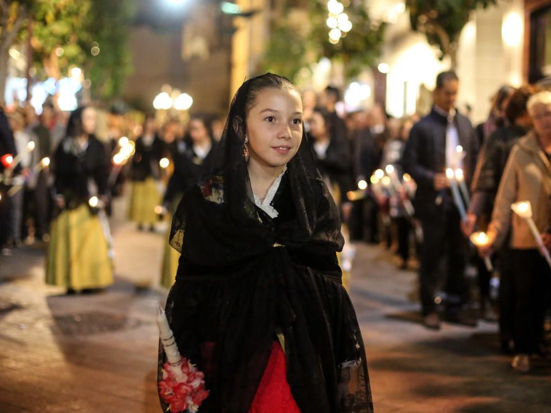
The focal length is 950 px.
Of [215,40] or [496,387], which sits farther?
[215,40]

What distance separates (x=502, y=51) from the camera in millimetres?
20775

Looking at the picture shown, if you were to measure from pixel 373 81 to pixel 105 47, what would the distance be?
12.9 m

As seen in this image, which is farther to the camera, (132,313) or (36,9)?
(36,9)

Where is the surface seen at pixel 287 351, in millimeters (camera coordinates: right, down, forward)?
(48, 584, 3828)

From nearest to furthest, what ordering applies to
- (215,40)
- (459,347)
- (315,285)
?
(315,285), (459,347), (215,40)

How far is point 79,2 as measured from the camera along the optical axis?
2240 centimetres

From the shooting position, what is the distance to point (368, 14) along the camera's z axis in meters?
20.8

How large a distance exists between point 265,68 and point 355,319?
1602 inches

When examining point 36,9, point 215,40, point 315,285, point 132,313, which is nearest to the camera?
point 315,285

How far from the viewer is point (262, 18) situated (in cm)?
6159

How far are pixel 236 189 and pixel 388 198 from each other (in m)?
12.7

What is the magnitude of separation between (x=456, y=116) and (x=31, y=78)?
1515cm

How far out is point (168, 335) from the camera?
357 centimetres

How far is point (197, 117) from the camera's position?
11.5m

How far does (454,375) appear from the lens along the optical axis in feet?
25.2

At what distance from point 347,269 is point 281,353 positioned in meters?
6.26

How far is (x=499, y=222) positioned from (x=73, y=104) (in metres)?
25.6

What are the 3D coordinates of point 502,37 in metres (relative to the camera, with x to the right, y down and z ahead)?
(4.86, -3.64, 20.40)

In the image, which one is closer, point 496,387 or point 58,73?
point 496,387

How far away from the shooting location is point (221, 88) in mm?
75605

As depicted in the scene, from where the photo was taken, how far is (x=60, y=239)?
466 inches

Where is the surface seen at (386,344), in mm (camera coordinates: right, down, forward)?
(1054, 1310, 8982)
